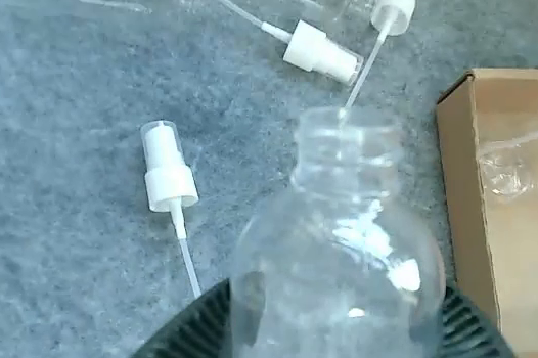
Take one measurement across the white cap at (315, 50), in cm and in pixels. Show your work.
Physical size: about 4.0 cm
Opposite edges: (291, 39), (358, 70)
Size in the image = sqrt((358 - 291)^2 + (70 - 39)^2) = 74 px
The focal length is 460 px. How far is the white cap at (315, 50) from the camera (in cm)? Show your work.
Distance from the camera = focal length * physical size / size in the image = 460 * 4.0 / 74 = 24.9 cm
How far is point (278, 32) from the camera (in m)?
0.257
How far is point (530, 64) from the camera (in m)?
0.297
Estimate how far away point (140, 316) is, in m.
0.218
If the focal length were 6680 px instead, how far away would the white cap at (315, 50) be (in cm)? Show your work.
Distance from the camera = focal length * physical size / size in the image = 6680 * 4.0 / 74 = 361.1 cm
